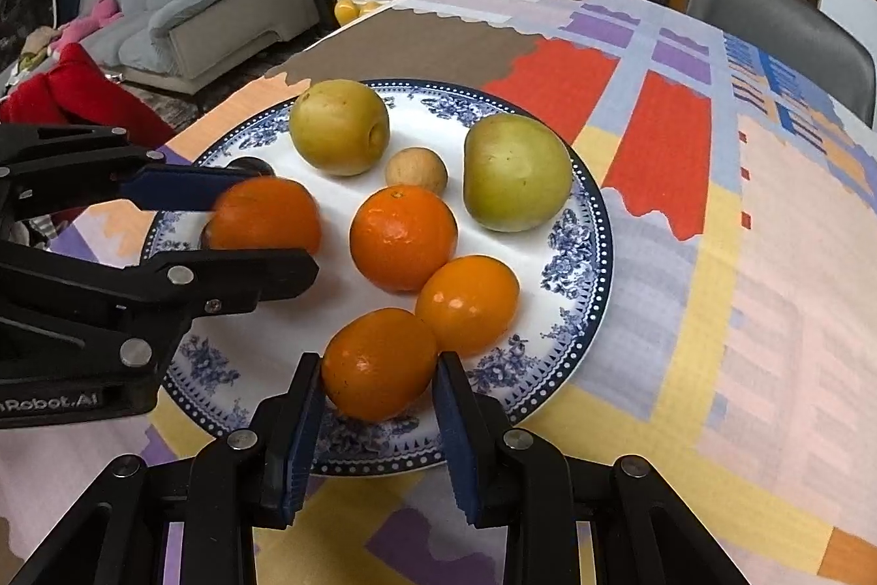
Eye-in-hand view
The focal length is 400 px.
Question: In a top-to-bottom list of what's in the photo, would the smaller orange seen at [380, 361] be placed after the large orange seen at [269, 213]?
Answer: Yes

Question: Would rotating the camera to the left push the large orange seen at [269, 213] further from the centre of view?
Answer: No

